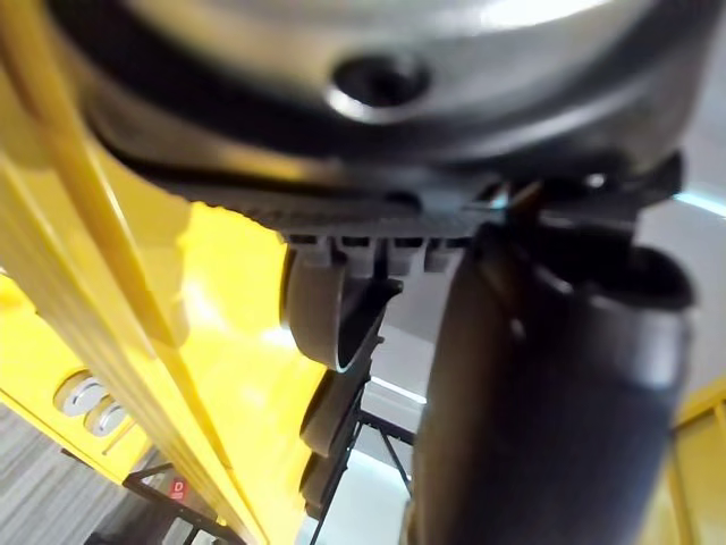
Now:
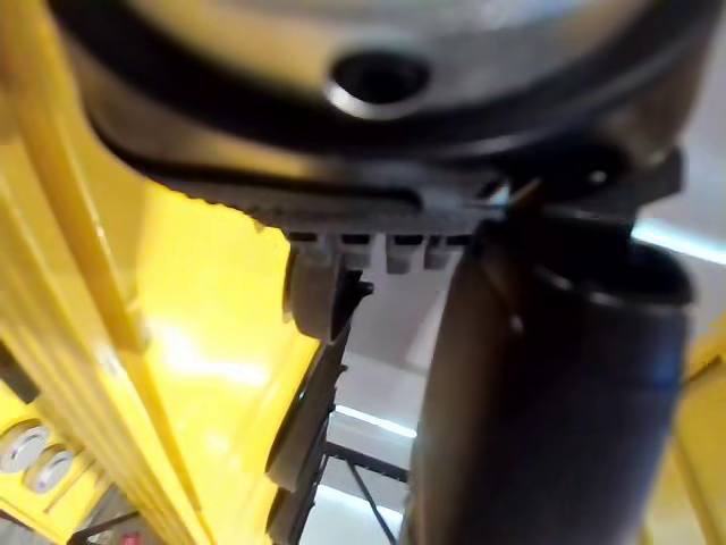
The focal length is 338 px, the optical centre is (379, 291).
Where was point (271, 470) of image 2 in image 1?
[305, 434]
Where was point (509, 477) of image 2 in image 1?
on the gripper
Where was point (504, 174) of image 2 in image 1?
on the gripper
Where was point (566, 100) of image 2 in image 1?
on the gripper
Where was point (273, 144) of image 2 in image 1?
on the gripper
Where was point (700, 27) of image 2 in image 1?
on the gripper
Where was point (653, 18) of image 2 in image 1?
on the gripper
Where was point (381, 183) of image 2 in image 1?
on the gripper
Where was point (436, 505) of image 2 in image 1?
on the gripper
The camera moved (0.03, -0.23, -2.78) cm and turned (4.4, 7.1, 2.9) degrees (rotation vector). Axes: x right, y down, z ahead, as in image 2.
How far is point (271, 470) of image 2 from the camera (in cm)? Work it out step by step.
Same point in image 1: (305, 434)
Lens distortion: small
Corrected for the turn = (305, 434) rotated by (-4.4, -7.1, -2.9) degrees = (265, 477)
Shift in y = 477 − 470 = 7 px, too small to triangulate
Depth by eye ≈ 45.6 cm
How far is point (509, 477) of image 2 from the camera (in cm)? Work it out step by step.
Same point in image 1: it moves with the camera, so can't triangulate
Depth by eye ≈ 4.9 cm
